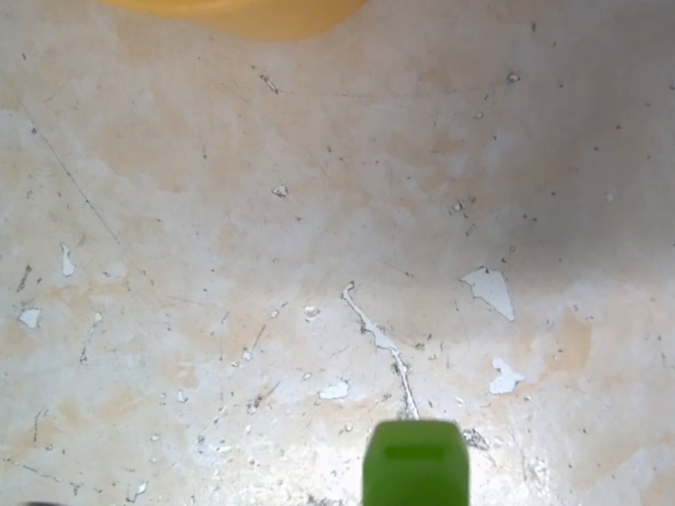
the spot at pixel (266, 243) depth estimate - 17 cm.
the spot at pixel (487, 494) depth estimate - 16 cm.
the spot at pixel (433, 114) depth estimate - 16 cm.
